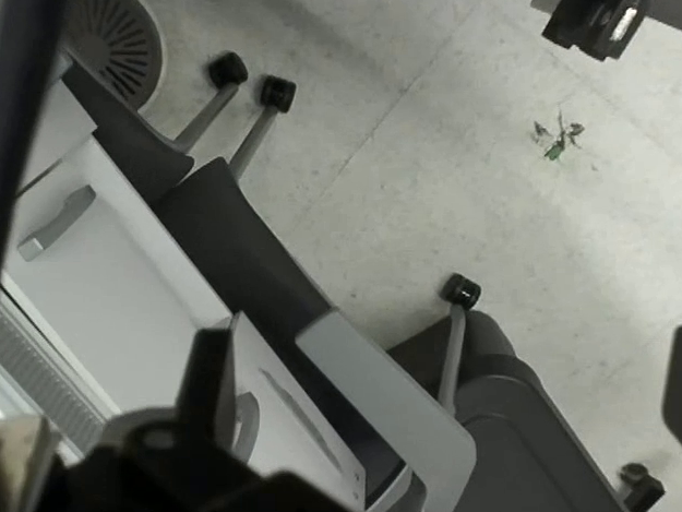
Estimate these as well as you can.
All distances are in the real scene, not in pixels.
How far from pixel (406, 423) is pixel (108, 252)? A rough figure will do. 1 ft
Is it more than 6.4 ft from the camera to pixel (528, 276)? No
Depth of pixel (406, 423) from the viewer? A rough figure will do. 2 ft
Of pixel (505, 344) and pixel (78, 356), which sits deeper in the scene? Pixel (505, 344)
What's the camera depth reading for pixel (470, 248)? A rough figure will do. 5 ft
Along the viewing direction, how far away is pixel (108, 252)? A rough figure will do. 2 ft
So how far away from us is pixel (587, 246) in this picture? A rough figure will do. 4 ft
